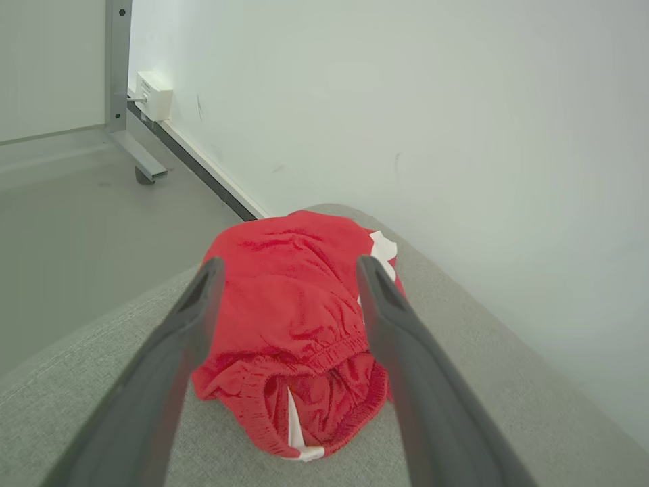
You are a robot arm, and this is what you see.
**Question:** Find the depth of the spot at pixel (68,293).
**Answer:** 49.5 centimetres

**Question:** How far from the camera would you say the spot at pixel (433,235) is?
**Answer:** 57.2 centimetres

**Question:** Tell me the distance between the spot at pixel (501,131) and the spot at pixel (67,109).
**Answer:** 77.3 centimetres

